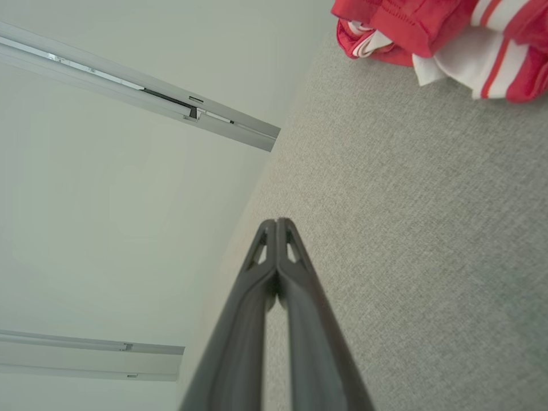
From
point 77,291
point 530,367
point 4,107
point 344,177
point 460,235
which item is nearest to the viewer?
point 530,367

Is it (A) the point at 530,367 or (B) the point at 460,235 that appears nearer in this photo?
(A) the point at 530,367

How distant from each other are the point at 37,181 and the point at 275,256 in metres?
0.880

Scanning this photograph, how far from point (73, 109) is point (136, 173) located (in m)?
0.207

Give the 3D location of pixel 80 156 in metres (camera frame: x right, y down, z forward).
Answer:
(-0.494, -0.126, 0.699)

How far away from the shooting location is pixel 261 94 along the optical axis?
0.722 m

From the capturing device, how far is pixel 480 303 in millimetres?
129

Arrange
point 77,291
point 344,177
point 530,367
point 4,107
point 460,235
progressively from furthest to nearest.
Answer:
point 77,291 → point 4,107 → point 344,177 → point 460,235 → point 530,367

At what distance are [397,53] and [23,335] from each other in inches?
52.06

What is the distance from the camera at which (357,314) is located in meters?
0.186

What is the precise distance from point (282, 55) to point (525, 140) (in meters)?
0.651

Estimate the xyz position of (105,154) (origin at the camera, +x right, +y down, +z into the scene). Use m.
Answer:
(-0.435, -0.132, 0.713)

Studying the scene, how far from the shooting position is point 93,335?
1.034 meters

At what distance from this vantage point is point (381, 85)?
0.223 meters

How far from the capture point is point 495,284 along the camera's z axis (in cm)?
12.5

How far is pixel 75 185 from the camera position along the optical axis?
0.736 metres

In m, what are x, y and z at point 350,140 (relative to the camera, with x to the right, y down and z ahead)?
(0.064, -0.054, 0.239)

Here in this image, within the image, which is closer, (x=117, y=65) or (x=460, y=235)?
(x=460, y=235)

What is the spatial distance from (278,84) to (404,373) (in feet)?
2.273

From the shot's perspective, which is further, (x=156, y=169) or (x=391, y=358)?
(x=156, y=169)

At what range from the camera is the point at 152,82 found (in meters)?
0.656

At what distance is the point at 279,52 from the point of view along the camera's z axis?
674 millimetres

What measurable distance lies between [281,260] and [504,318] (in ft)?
0.357
